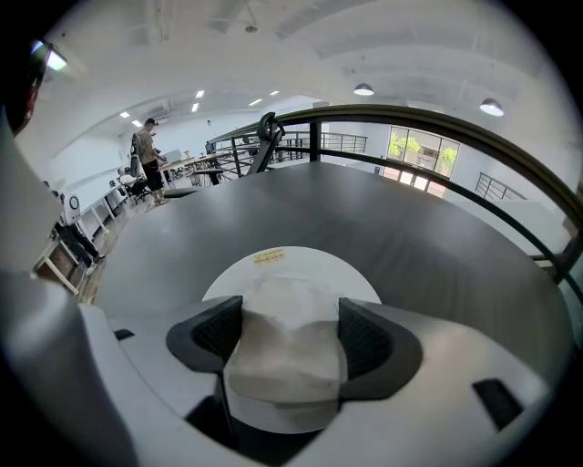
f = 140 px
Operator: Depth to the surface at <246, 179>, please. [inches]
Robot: About 17.1 inches from the camera.
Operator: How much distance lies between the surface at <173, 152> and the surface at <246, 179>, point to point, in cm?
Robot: roughly 342.9 centimeters
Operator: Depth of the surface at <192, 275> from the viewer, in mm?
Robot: Its depth is about 149 millimeters.
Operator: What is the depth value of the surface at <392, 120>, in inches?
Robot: Approximately 14.2 inches.
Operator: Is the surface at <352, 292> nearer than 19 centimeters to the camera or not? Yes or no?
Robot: Yes.
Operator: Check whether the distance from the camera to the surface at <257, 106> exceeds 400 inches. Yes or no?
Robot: No.
